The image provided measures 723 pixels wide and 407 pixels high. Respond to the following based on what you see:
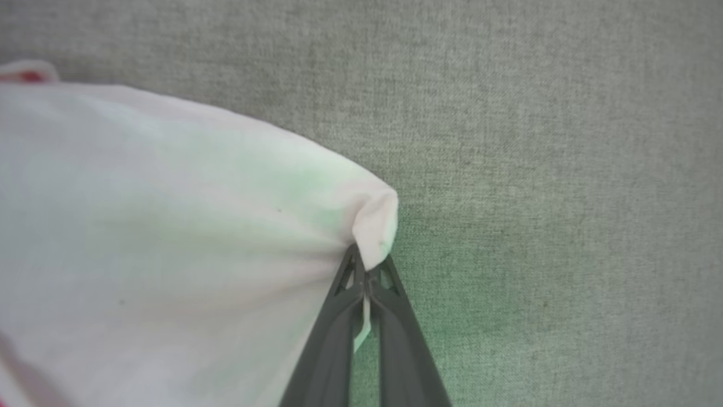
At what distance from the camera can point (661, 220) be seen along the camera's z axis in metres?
0.123

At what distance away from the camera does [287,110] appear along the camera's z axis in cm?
8.7

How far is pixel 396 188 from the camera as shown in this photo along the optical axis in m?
0.094

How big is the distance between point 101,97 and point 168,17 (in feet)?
0.097

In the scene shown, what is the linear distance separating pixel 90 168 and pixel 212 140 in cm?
3.5

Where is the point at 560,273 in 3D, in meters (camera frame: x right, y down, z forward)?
(0.078, 0.028, 0.111)

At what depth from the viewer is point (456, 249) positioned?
10.0 cm

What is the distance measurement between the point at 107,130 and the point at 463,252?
0.379 feet

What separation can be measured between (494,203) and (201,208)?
3.83 inches

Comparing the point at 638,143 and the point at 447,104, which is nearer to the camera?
the point at 447,104

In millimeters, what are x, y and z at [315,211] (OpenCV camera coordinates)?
(-14, 3, 88)

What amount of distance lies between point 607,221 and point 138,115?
0.171m

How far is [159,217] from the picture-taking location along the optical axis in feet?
0.271

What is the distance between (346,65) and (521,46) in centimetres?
6.8

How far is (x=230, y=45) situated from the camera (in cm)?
8.3

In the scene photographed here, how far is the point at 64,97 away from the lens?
73 mm

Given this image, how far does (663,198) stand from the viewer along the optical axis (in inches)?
4.83

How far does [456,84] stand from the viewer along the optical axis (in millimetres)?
99

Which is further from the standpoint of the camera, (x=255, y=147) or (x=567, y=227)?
(x=567, y=227)

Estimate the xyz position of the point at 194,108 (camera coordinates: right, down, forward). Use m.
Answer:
(-0.048, -0.027, 0.080)

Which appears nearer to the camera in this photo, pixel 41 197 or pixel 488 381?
pixel 41 197
